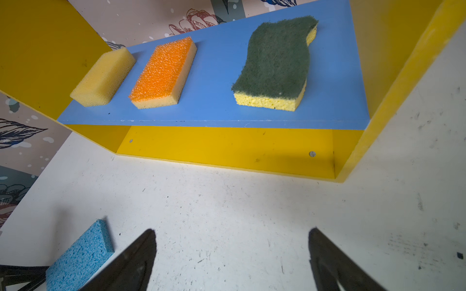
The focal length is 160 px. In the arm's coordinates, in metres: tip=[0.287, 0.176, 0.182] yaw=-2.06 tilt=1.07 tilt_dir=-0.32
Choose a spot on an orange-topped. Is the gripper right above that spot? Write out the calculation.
Orange-topped: pixel (163, 72)
Going straight down, the gripper lands at: (267, 251)
Offset right in the image ~ -0.104 m
Offset up in the image ~ 0.196 m
Image right, in the arm's axes = (cos(yaw), sin(yaw)) = (cos(-2.06), sin(-2.06)) = (-0.470, -0.883)
Image up, in the arm's axes = (-sin(yaw), cos(yaw)) = (0.883, -0.470)
Move = offset right * image right + offset up * image up = -0.104 * (-0.470, -0.883) + 0.196 * (0.883, -0.470) = (0.222, 0.000) m
New position = tip + move = (0.287, 0.176) + (0.222, 0.000) = (0.509, 0.176) m
Distance to move = sqrt(0.222**2 + 0.000**2) = 0.222 m
Lined up (within 0.02 m)? 0.222 >= 0.02, so no
